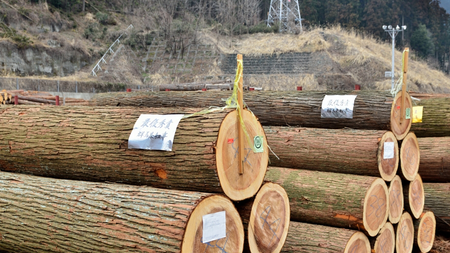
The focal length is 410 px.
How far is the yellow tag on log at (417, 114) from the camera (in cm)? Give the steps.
Edges: (417, 105), (417, 122)
Physical size ~ 26.7 cm
Apparent size = 122 - 105 = 17 px
Distance from the camera = focal length * physical size / apparent size = 410 * 26.7 / 17 = 643.9 cm
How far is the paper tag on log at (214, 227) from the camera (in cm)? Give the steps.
Edges: (225, 211), (203, 243)
Physical size ~ 25.0 cm
Apparent size = sqrt((225 - 203)**2 + (243 - 211)**2) = 39 px
Distance from the camera = focal length * physical size / apparent size = 410 * 25.0 / 39 = 262.8 cm
